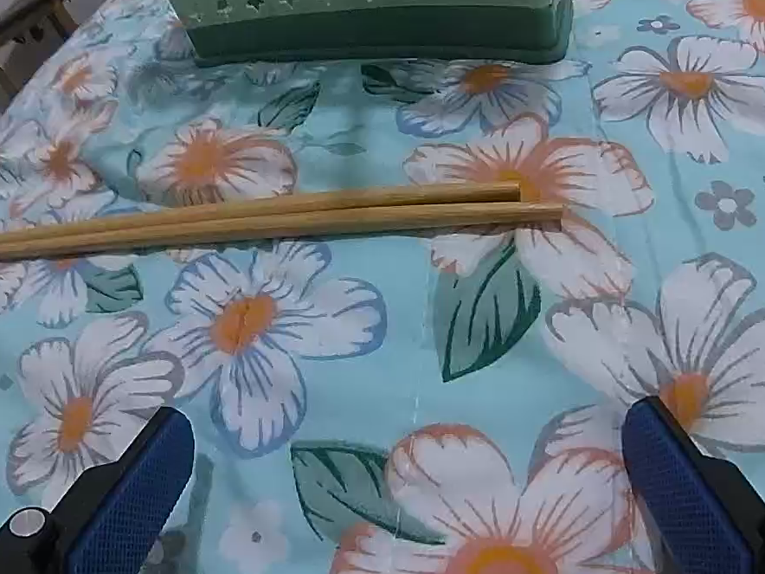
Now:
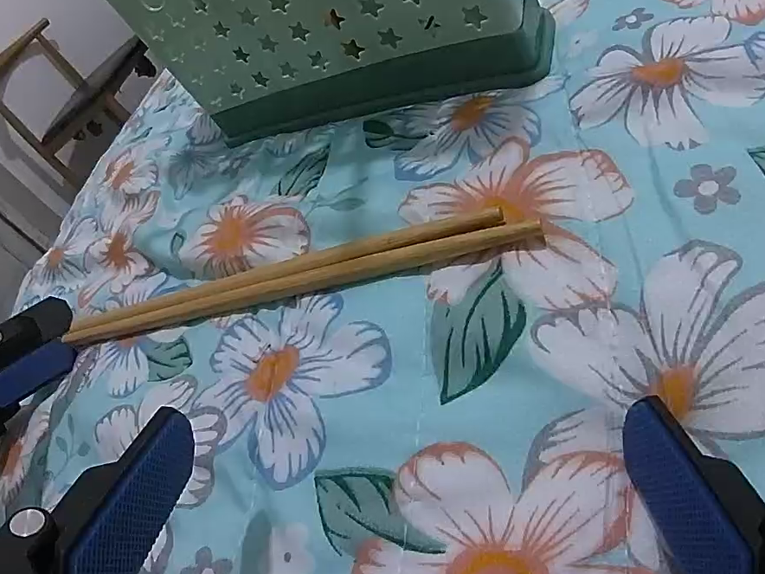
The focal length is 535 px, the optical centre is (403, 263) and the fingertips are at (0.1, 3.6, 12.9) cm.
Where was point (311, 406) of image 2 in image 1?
[290, 366]
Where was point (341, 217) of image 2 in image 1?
[336, 161]
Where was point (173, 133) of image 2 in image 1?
[139, 43]
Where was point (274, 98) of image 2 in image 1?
[264, 23]
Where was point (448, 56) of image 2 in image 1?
[467, 17]
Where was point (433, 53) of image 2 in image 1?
[451, 10]
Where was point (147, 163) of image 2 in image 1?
[107, 70]
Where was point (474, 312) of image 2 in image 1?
[486, 287]
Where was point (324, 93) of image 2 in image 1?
[322, 27]
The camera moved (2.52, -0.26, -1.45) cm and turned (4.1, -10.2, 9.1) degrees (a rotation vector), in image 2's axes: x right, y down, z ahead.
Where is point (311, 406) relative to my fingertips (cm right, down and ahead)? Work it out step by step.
In image 1: (290, 366)
Lens distortion: small
Corrected for the turn = (290, 366) rotated by (-4.1, 10.2, -9.1) degrees = (406, 413)
Shift in x = 406 − 311 = 95 px
Pixels from centre = 406 − 403 = 3 px
Depth = (focal length × move right − pixels from centre × move ahead) ÷ shift = (535 × 2.52 − 3 × (-1.45)) ÷ 95 = (1348.2 − (-4.35)) ÷ 95 = 1352.55 ÷ 95 = 14.2 cm
Right of the camera = (x − centre x) × depth ÷ focal length = (311 − 403) × 14.2 ÷ 535 = -2.4 cm
Down from the camera = (y − centre y) × depth ÷ focal length = (406 − 263) × 14.2 ÷ 535 = 3.8 cm
From the fingertips = (right, down, depth) − fingertips = (-2.4, 3.8, 14.2) − (0.1, 3.6, 12.9) = (-2.5, 0.2, 1.3) cm
Is that point where the fingertips would close? maybe
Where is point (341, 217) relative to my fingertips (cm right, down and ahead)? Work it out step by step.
In image 1: (336, 161)
Lens distortion: small
Corrected for the turn = (336, 161) rotated by (-4.1, 10.2, -9.1) degrees = (419, 205)
Shift in x = 419 − 341 = 78 px
Pixels from centre = 419 − 403 = 16 px
Depth = (focal length × move right − pixels from centre × move ahead) ÷ shift = (535 × 2.52 − 16 × (-1.45)) ÷ 78 = (1348.2 − (-23.2)) ÷ 78 = 1371.4 ÷ 78 = 17.6 cm
Right of the camera = (x − centre x) × depth ÷ focal length = (341 − 403) × 17.6 ÷ 535 = -2.0 cm
Down from the camera = (y − centre y) × depth ÷ focal length = (217 − 263) × 17.6 ÷ 535 = -1.5 cm
From the fingertips = (right, down, depth) − fingertips = (-2.0, -1.5, 17.6) − (0.1, 3.6, 12.9) = (-2.1, -5.1, 4.7) cm
Is that point where the fingertips would close? no
